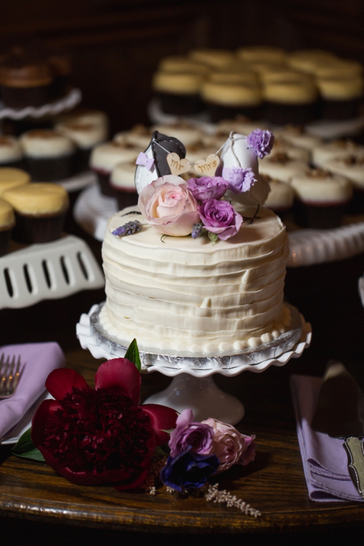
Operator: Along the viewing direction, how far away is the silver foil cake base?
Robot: Roughly 81.2 centimetres from the viewpoint.
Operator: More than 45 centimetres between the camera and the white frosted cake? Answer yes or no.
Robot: Yes.
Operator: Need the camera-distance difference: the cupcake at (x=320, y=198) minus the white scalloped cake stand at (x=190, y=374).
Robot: Close to 26.3 centimetres.
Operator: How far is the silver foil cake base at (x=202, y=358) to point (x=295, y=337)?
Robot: They're about 10.0 centimetres apart.
